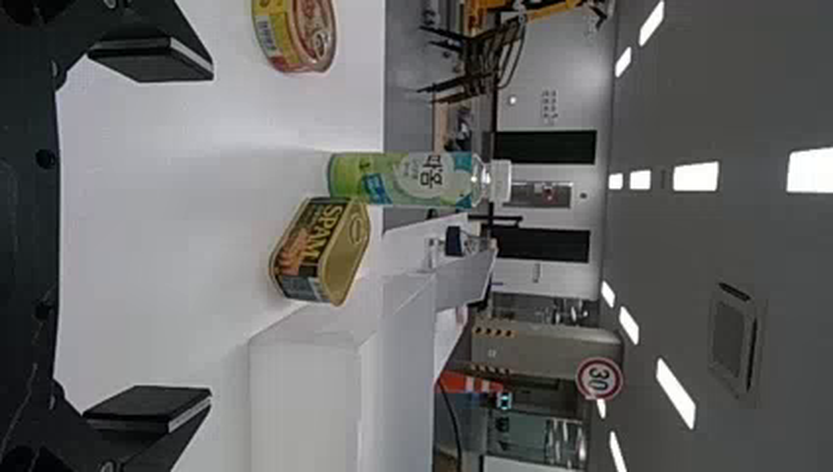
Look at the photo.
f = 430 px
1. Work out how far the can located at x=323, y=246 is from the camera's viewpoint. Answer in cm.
Approx. 34.1 cm.
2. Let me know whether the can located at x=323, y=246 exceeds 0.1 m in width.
No.
